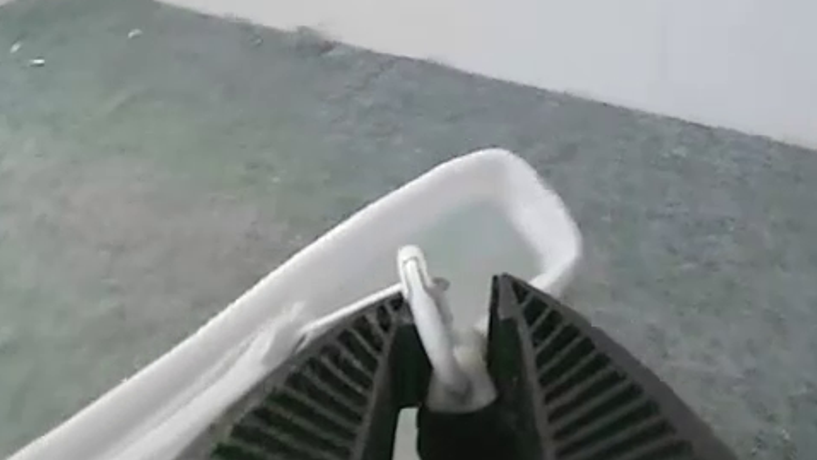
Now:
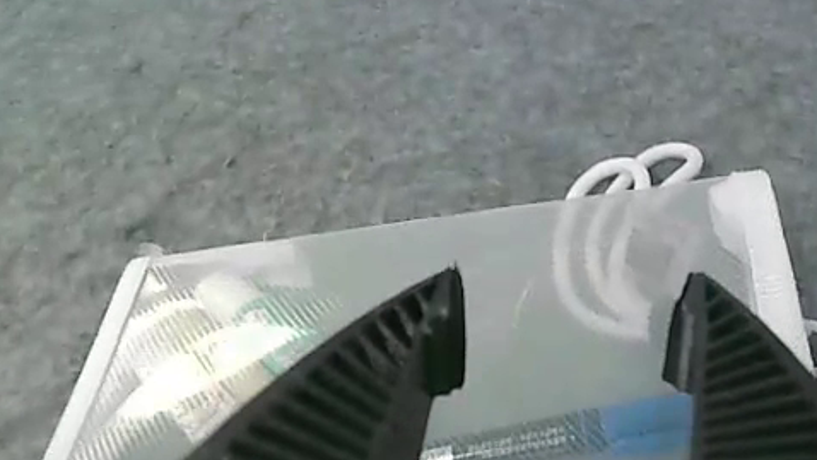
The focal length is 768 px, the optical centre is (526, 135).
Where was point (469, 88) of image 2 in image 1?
[748, 311]
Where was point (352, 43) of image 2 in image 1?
[644, 221]
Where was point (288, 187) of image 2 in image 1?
hidden
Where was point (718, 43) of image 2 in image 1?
out of view
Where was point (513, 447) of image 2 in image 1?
out of view
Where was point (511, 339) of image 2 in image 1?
out of view
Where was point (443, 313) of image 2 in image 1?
on the gripper
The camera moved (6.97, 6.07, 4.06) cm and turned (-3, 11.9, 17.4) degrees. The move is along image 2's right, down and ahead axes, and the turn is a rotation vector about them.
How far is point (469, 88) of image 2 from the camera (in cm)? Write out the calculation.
In image 1: (748, 311)
Lens distortion: small
With the camera's turn undone = (748, 311) rotated by (3, -11.9, -17.4) degrees = (618, 216)
Disparity in x = 618 - 469 = 149 px
Pixels from centre = 618 - 526 = 92 px
Depth = (focal length × move right - pixels from centre × move ahead) / disparity = (768 × 6.97 - 92 × 4.06) / 149 = (5352.96 - 373.52) / 149 = 4979.44 / 149 = 33.4 cm
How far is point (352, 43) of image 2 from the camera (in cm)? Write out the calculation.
In image 1: (644, 221)
Lens distortion: small
With the camera's turn undone = (644, 221) rotated by (3, -11.9, -17.4) degrees = (500, 165)
Disparity in x = 500 - 352 = 148 px
Pixels from centre = 500 - 526 = -26 px
Depth = (focal length × move right - pixels from centre × move ahead) / disparity = (768 × 6.97 - (-26) × 4.06) / 148 = (5352.96 - (-105.56)) / 148 = 5458.52 / 148 = 36.9 cm
